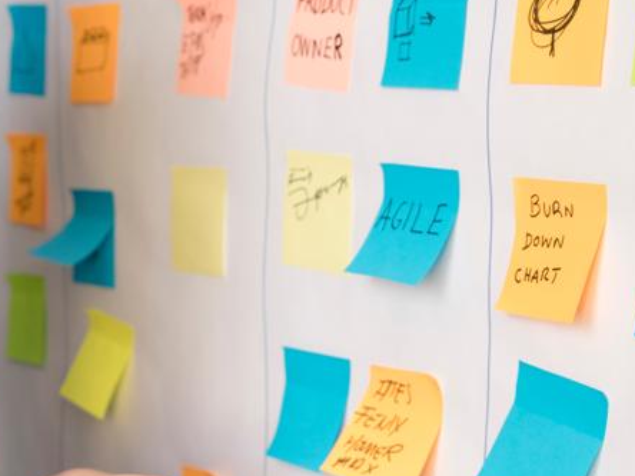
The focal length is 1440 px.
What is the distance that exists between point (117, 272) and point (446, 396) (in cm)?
43

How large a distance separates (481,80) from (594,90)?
0.31 ft

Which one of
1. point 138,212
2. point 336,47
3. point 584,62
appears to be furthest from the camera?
point 138,212

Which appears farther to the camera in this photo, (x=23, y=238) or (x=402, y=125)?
(x=23, y=238)

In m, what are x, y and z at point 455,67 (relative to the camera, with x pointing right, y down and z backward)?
(0.09, -0.11, -0.93)

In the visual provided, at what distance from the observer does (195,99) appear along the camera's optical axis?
117 cm

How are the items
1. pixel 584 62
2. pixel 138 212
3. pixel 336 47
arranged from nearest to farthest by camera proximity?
pixel 584 62 → pixel 336 47 → pixel 138 212

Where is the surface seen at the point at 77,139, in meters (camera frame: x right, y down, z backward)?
(-0.22, -0.09, -1.32)

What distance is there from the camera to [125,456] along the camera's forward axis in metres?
1.28

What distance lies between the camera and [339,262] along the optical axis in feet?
3.41

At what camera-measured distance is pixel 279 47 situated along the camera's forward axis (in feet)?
3.53

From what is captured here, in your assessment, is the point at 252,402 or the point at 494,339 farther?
the point at 252,402

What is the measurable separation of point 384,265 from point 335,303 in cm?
8

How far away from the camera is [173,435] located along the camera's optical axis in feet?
4.01

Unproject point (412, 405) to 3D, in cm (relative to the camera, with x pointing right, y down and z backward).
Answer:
(6, 11, -98)

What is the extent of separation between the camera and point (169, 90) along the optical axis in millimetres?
1198

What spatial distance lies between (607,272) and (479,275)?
104 mm

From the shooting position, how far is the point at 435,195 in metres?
0.95

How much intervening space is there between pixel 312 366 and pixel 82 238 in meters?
0.33

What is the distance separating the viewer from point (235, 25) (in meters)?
1.12

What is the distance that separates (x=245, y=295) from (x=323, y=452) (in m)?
0.15

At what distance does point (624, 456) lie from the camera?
32.8 inches

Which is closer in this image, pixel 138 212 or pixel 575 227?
pixel 575 227
